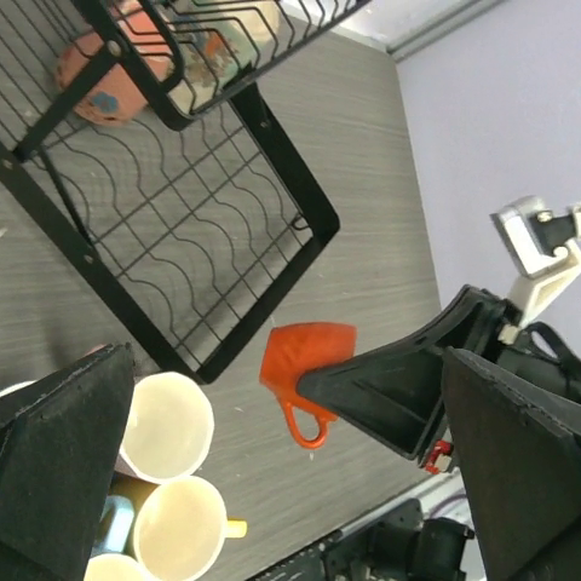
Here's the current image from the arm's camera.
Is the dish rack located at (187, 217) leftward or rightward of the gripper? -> left
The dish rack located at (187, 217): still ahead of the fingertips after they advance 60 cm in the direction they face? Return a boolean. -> False
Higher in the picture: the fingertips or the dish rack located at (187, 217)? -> The dish rack located at (187, 217)
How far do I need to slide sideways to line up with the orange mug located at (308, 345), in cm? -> 1 right
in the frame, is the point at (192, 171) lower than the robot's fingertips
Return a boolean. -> False
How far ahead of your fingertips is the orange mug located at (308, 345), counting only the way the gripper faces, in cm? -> 10
